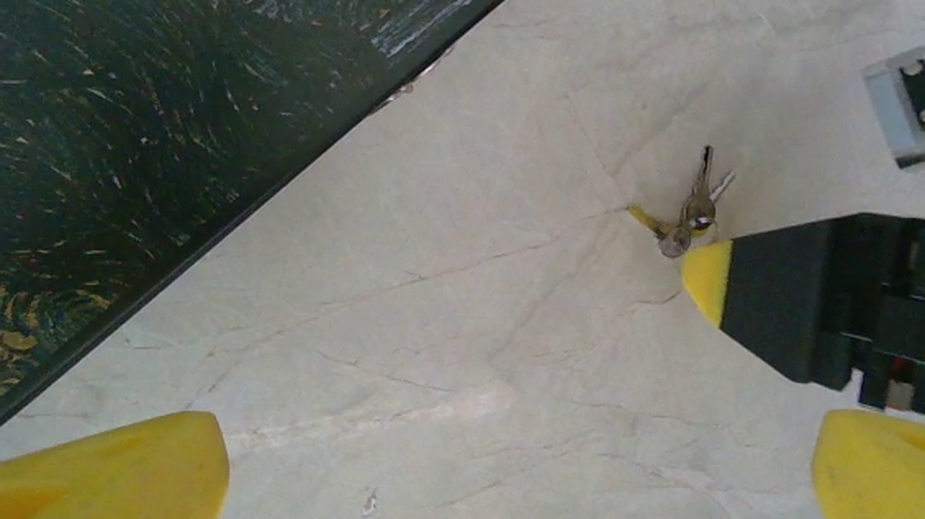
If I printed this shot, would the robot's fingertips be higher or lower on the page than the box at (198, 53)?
lower
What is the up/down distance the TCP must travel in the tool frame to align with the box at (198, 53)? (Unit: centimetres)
4.4 up
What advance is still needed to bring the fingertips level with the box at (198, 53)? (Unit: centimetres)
5.5
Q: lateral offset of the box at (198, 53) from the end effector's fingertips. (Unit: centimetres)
6.1 left
